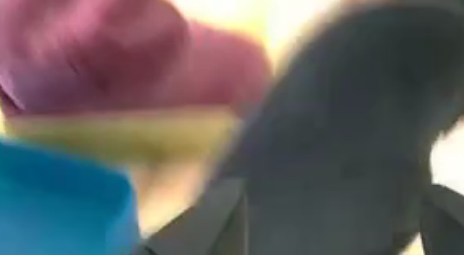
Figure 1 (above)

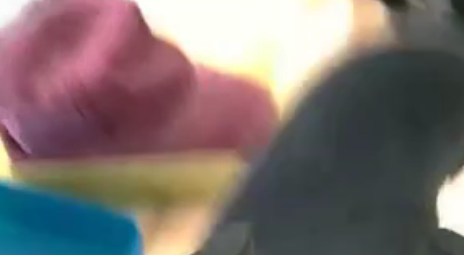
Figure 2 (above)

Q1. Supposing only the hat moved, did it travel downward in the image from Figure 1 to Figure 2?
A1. Yes.

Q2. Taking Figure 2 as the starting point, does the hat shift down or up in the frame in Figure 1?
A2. Up.

